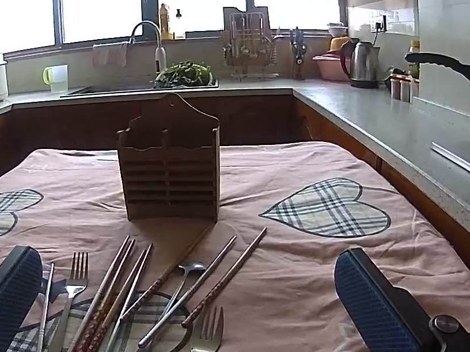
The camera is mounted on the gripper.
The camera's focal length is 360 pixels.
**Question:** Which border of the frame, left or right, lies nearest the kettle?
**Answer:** right

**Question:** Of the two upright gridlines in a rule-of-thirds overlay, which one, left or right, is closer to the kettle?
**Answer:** right

